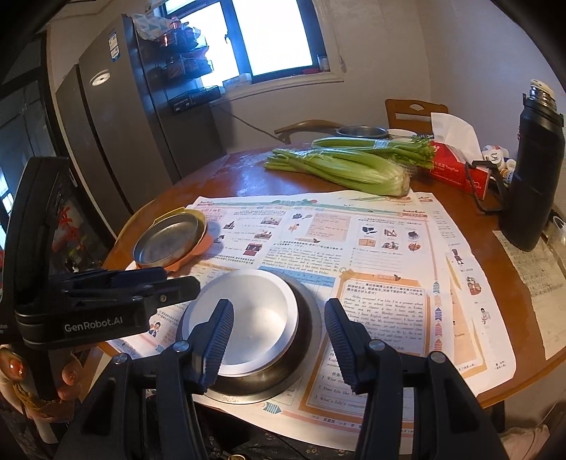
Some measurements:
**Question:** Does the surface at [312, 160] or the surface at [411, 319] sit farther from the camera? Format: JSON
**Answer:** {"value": "surface at [312, 160]"}

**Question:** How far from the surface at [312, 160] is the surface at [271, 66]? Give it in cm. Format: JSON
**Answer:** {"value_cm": 125.7}

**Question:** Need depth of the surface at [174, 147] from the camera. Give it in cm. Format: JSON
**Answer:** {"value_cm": 97.8}

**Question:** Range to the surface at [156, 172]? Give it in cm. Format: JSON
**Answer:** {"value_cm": 95.4}

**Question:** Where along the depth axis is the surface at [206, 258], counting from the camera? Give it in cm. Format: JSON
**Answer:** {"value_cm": 34.6}

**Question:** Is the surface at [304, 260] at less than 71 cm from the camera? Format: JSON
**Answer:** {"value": true}

